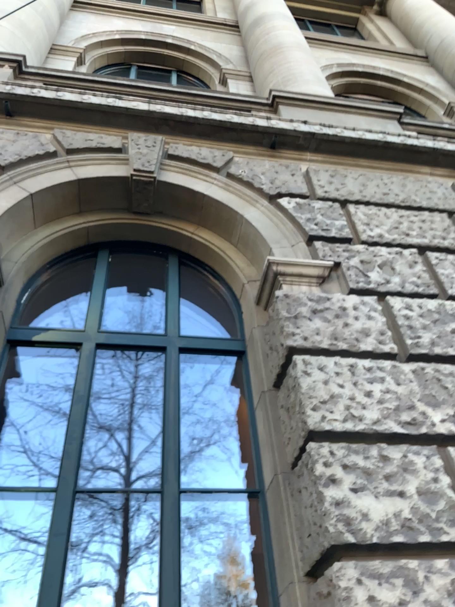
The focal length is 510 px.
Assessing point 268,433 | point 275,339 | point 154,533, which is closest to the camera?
point 154,533

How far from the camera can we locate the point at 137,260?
4.29 metres

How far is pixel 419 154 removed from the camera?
14.9 feet

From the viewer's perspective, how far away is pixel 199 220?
3.92 m

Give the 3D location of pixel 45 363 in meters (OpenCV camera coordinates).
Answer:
(-1.62, 0.58, 4.53)

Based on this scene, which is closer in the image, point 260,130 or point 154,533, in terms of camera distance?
point 154,533

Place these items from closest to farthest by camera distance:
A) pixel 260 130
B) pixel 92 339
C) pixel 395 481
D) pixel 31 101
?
pixel 395 481 → pixel 92 339 → pixel 31 101 → pixel 260 130

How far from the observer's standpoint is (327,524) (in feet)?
6.95

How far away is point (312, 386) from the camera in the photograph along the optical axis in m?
2.53

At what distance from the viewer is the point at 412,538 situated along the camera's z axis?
2055 millimetres

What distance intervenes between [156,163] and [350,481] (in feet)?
9.03

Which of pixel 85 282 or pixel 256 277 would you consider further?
pixel 85 282

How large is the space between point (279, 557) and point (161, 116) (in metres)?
3.33

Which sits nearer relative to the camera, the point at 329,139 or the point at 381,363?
the point at 381,363

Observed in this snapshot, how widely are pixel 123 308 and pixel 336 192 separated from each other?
2.22 m

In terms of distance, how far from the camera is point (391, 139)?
14.7 feet

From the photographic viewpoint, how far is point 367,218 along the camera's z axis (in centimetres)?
375

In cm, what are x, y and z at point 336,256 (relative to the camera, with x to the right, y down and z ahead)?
(73, -28, 338)

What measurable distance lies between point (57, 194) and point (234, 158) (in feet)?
4.63

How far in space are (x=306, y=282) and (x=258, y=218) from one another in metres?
0.68

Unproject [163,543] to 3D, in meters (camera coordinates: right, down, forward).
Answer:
(-0.31, 1.21, 2.52)

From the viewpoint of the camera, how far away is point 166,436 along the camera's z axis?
9.49 ft

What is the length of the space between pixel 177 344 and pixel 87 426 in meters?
0.79
